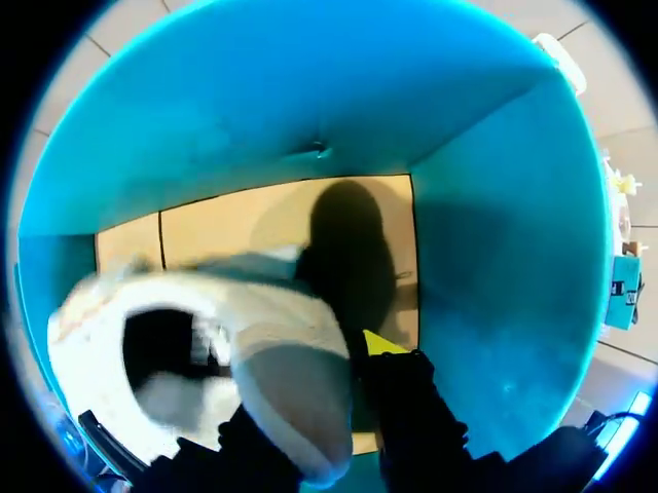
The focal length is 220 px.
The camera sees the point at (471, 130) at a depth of 7 centimeters.
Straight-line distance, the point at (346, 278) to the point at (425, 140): 10 centimeters.
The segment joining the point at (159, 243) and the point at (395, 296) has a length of 20 centimeters.
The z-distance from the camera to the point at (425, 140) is 9 centimeters.
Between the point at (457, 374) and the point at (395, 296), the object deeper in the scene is the point at (395, 296).
